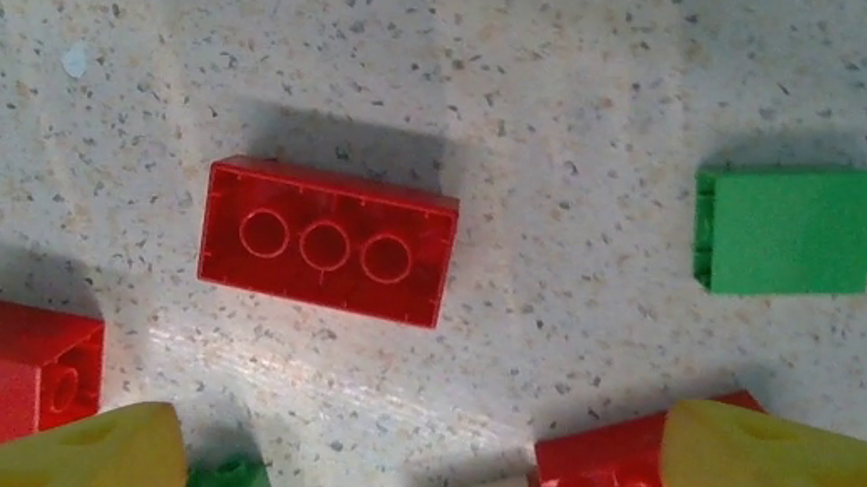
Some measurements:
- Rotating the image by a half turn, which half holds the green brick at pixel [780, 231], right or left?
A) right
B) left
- B)
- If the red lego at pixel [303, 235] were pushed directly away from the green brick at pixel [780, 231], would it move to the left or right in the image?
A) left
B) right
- A)
